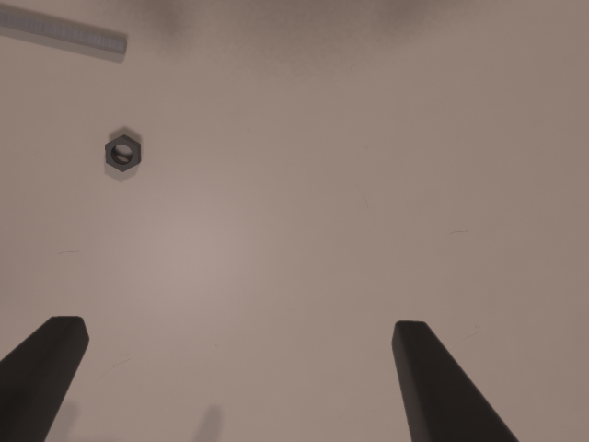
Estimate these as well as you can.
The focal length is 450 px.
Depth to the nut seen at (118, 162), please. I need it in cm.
The range from the camera to the nut seen at (118, 162) is 18.8 cm.
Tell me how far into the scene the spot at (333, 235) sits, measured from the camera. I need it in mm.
From the lens, the spot at (333, 235) is about 217 mm away.
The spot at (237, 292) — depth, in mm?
From where the picture was taken, the spot at (237, 292) is about 220 mm away.
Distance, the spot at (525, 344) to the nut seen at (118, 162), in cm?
A straight line from the spot at (525, 344) to the nut seen at (118, 162) would be 23.2 cm long.
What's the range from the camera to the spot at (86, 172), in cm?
In camera coordinates, the spot at (86, 172) has a depth of 19.3 cm.
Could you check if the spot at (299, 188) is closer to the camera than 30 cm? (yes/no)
Yes
